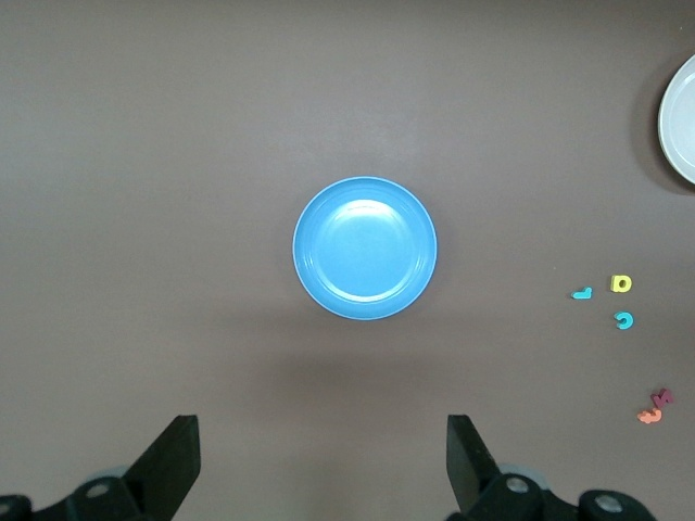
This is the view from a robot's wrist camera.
depth to the spot at pixel (x=252, y=409) = 0.624 metres
pixel of the blue plate = (x=366, y=248)
